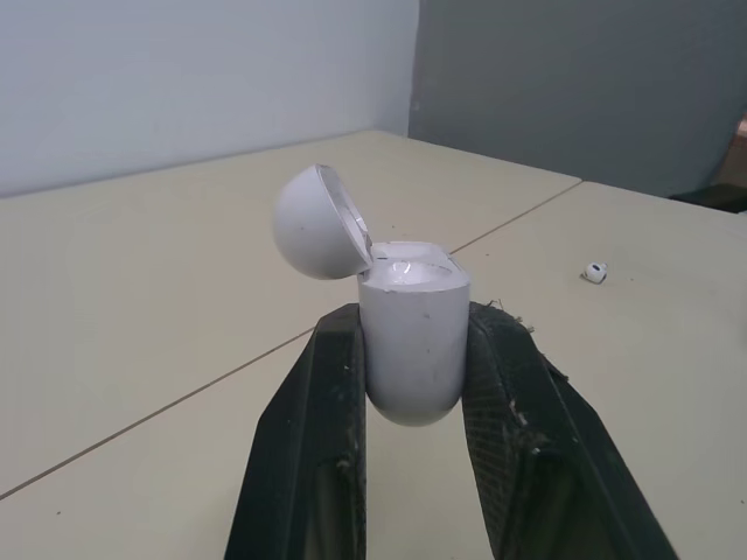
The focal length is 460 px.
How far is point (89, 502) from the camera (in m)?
0.177
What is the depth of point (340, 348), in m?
0.075
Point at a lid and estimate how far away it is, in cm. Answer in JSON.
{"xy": [322, 239], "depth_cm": 7.7}
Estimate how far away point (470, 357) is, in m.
0.080
